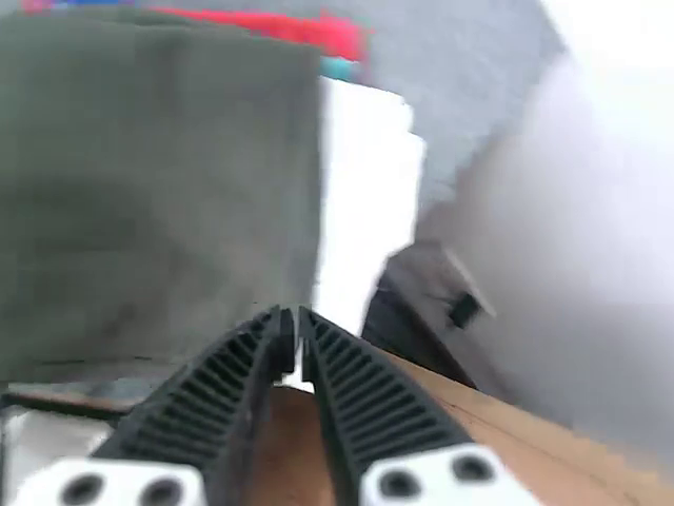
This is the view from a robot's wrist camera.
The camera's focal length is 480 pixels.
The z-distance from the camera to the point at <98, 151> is 16.6 centimeters.
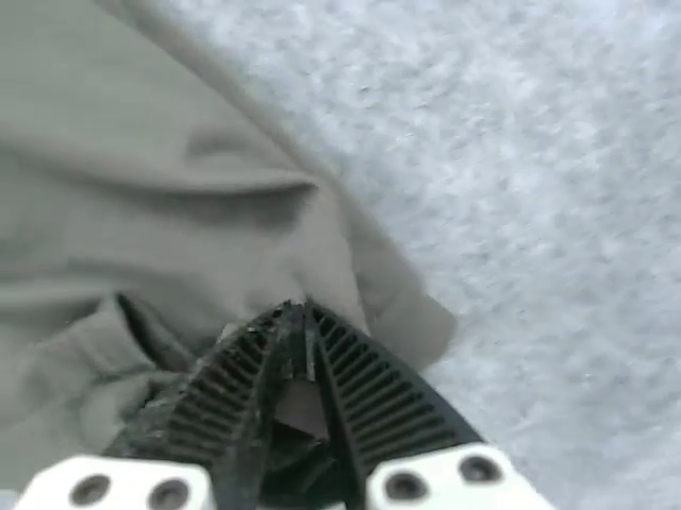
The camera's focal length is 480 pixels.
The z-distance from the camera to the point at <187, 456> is 8.1 centimeters.
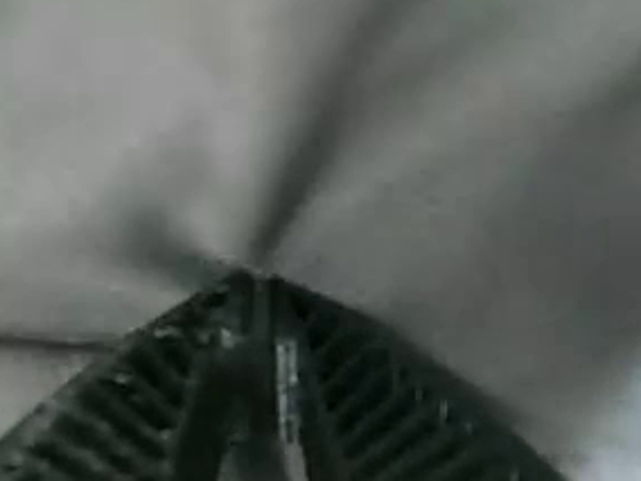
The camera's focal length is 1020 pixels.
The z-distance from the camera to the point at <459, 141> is 11.1 centimeters.
